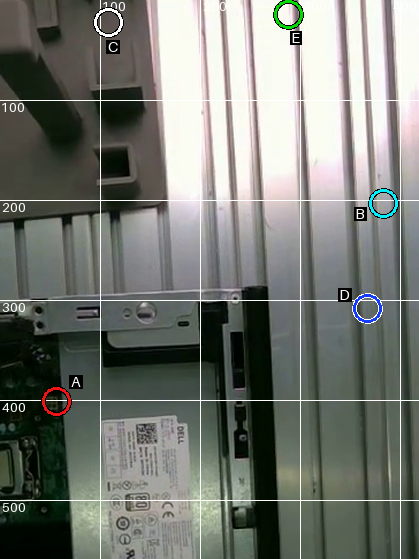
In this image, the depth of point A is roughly 34.1 cm.
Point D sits 39.0 cm from the camera.
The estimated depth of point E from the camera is 39.9 cm.
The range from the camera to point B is 39.5 cm.
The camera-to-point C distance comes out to 38.1 cm.
